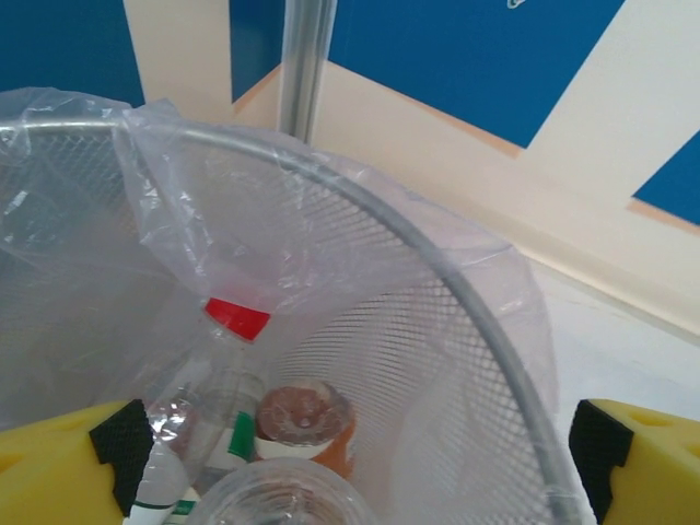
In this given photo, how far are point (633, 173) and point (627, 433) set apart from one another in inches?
18.17

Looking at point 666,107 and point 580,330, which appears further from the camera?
point 580,330

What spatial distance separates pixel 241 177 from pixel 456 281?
0.09 m

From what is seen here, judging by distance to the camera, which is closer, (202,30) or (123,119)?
(123,119)

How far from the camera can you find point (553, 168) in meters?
0.48

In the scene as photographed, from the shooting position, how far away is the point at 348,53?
0.48 m

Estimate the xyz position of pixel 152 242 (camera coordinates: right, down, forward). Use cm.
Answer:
(-8.5, -0.8, 18.4)

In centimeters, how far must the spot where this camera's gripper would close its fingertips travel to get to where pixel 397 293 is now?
7.9

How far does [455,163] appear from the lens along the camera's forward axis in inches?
20.60

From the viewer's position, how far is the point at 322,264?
0.18m

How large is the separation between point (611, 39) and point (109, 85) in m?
0.40

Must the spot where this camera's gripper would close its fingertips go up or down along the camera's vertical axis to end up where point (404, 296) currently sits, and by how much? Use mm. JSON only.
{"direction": "up", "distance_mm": 21}

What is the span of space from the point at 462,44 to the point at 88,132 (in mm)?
378

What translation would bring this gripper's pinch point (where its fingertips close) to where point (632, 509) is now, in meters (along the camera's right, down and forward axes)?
(0.048, 0.008, -0.019)

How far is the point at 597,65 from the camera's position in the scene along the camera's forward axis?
39.1cm

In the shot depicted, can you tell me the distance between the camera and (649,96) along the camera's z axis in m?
0.39

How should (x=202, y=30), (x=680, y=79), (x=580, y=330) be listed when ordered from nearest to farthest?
(x=202, y=30)
(x=680, y=79)
(x=580, y=330)

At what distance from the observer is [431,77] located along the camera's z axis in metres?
0.46

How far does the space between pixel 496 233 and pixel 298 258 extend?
44.7 cm

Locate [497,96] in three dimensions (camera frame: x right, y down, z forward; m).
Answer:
(0.153, -0.173, 0.447)

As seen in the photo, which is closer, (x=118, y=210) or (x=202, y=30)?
(x=118, y=210)

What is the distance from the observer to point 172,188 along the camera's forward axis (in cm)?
17.1

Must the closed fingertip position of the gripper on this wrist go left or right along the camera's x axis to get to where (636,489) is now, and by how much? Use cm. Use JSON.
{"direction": "right", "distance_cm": 4.7}

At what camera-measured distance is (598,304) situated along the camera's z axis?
53.5cm

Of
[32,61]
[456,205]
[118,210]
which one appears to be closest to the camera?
[118,210]

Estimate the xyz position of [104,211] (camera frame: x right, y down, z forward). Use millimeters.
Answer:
(-104, -21, 180)

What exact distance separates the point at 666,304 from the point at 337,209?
22.01 inches
